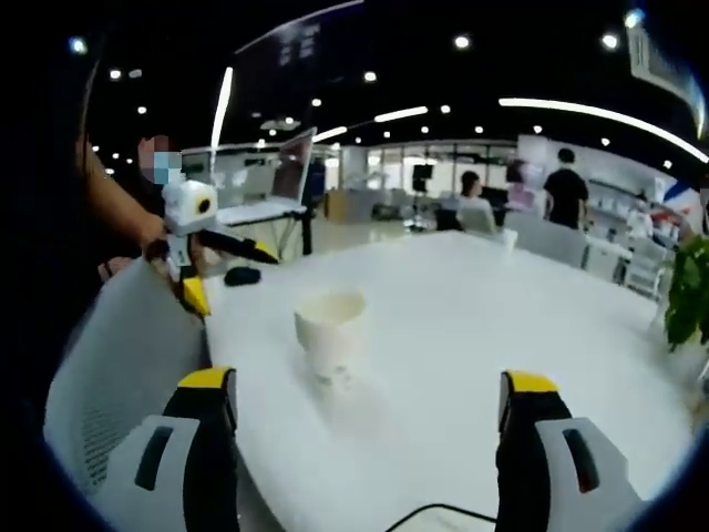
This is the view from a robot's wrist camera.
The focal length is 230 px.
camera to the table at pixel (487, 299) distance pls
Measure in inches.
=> 19.8
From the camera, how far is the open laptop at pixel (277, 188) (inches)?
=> 31.7
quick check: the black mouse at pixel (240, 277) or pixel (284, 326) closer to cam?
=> pixel (284, 326)
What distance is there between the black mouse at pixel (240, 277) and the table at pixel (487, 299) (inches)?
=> 23.2
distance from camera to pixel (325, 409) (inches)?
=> 9.1
